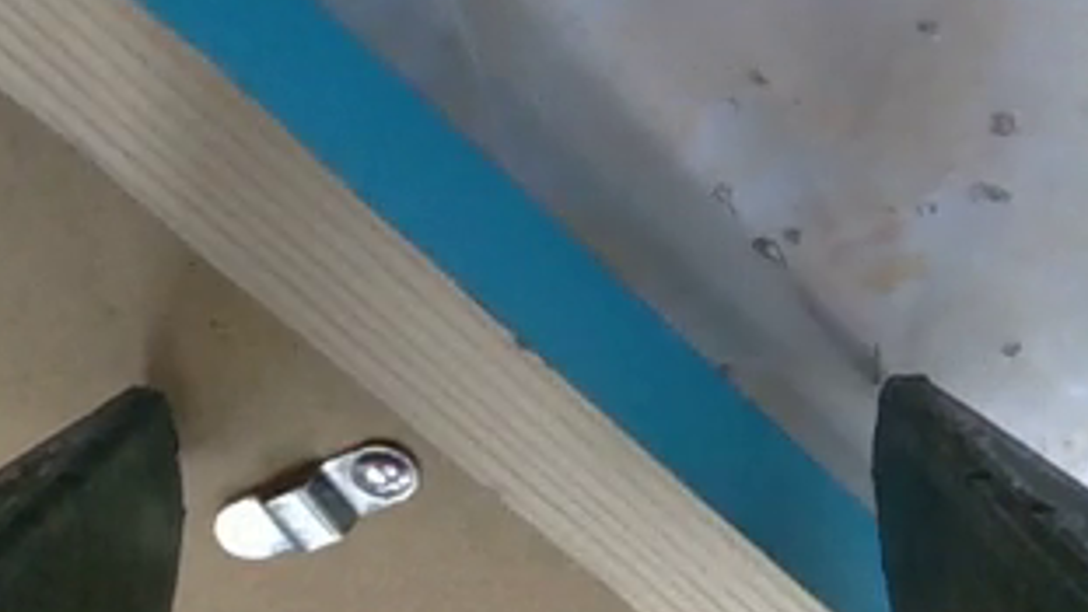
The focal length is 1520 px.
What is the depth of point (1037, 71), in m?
0.134
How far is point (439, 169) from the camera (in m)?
0.136
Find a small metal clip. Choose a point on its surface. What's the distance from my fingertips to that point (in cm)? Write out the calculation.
Where the fingertips would meet: pixel (527, 408), depth ≈ 14.9 cm
Small metal clip: pixel (292, 519), depth ≈ 15.5 cm
Ahead = object depth - fingertip depth = 15.5 - 14.9 = 0.6 cm
Right of the fingertips ≈ -2.4 cm
Down from the fingertips ≈ 1.2 cm
Total distance = √(ahead² + right² + down²) = √(0.6² + (-2.4)² + 1.2²) = 2.7 cm
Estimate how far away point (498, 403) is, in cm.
13.5
